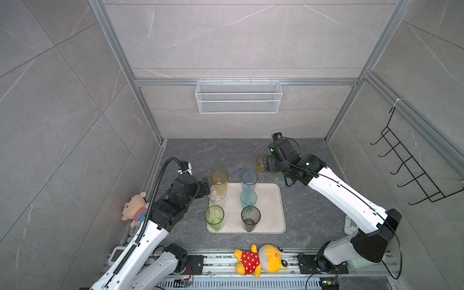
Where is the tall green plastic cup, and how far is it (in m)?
(214, 218), 0.852 m
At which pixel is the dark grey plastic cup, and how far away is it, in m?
(251, 215), 0.716 m
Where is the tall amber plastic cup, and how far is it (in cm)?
(219, 184), 85.2 cm
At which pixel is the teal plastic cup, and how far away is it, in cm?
(246, 199), 91.6 cm
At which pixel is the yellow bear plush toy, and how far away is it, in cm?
(269, 258), 69.1 cm
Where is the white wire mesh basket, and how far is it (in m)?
(211, 98), 0.906 m
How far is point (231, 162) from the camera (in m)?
1.11
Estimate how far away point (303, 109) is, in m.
1.10
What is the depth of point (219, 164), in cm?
109.5
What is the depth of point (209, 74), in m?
0.93
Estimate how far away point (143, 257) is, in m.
0.44
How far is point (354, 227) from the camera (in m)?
0.83
